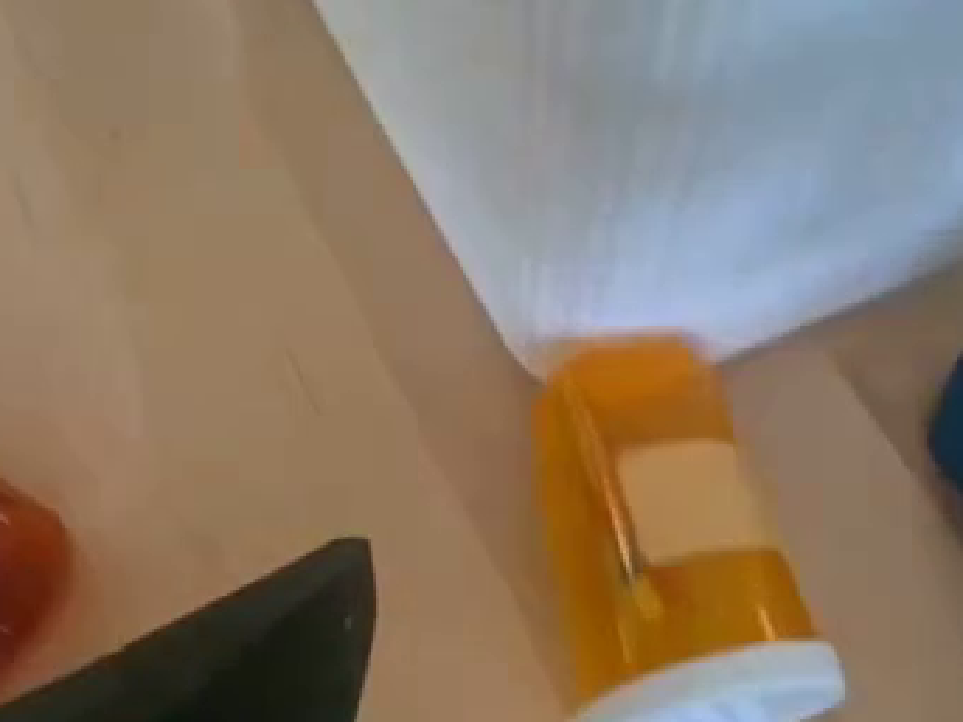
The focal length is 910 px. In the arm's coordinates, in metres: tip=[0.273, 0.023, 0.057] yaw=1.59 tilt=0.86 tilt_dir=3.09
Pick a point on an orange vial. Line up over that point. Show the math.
Orange vial: at (661, 546)
Going straight down, the gripper lands at: (647, 664)
Gap right in the image ≈ 0.002 m
Gap up in the image ≈ 0.019 m
Image right, in the arm's axes = (cos(yaw), sin(yaw)) = (cos(1.59), sin(1.59)) = (-0.019, 1.000)
Image up, in the arm's axes = (-sin(yaw), cos(yaw)) = (-1.000, -0.019)
Move = gap right × image right + gap up × image up = 0.002 × (-0.019, 1.000) + 0.019 × (-1.000, -0.019) = (-0.019, 0.002) m
New position = tip + move = (0.273, 0.023) + (-0.019, 0.002) = (0.254, 0.025) m
Length of the move = √((-0.019)² + 0.002²) = 0.019 m
Lined up to begin with (within 0.02 m)? 0.019 < 0.02, so yes
